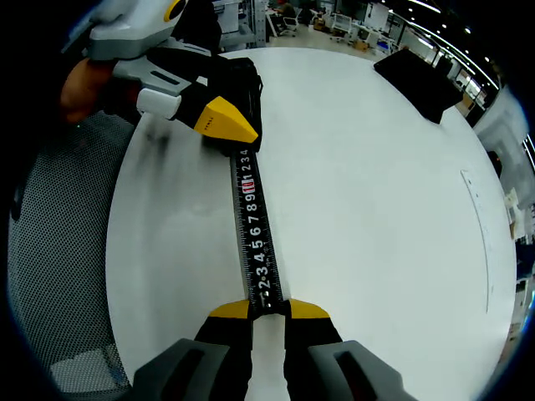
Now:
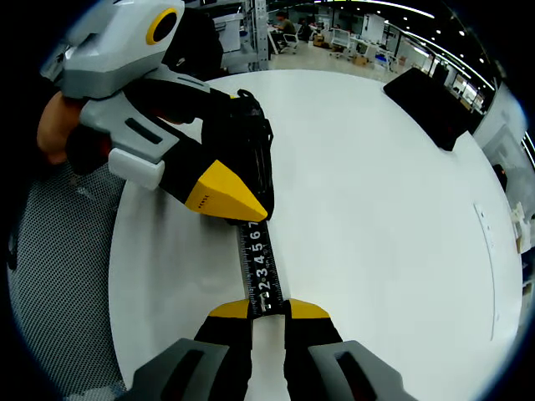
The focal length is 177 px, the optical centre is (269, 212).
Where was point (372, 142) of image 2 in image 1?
[356, 105]
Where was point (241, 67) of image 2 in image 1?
[238, 47]
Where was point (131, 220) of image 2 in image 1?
[135, 168]
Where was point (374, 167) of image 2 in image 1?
[356, 123]
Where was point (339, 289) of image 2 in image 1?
[323, 215]
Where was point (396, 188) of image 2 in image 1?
[377, 141]
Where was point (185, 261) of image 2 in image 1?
[183, 193]
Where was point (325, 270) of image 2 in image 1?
[309, 197]
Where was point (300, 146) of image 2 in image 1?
[289, 104]
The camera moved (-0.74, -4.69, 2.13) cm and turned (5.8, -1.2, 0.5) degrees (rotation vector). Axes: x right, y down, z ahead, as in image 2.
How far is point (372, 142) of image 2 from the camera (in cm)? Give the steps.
Match in image 1: (356, 105)
Lens distortion: too large to triangulate
Depth by eye ≈ 20.7 cm
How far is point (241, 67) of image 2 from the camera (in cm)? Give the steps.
Match in image 1: (238, 47)
Lens distortion: too large to triangulate
Depth by eye ≈ 94.7 cm
